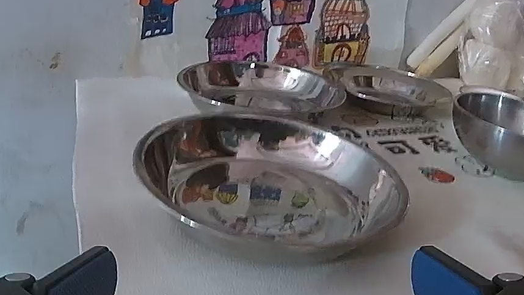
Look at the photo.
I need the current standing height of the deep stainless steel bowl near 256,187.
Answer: I'd say 3.8cm.
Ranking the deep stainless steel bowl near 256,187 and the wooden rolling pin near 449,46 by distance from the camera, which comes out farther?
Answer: It would be the wooden rolling pin.
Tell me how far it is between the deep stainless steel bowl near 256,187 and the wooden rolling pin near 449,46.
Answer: 46.7cm
